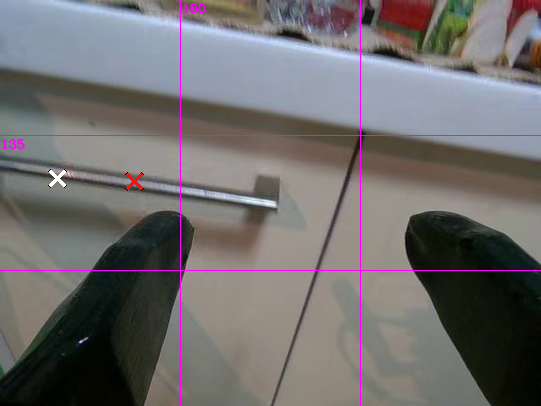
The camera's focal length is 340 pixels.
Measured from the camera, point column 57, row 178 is 206 millimeters away.
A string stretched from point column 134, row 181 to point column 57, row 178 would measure 46 millimeters.
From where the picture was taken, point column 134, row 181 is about 206 millimeters away.
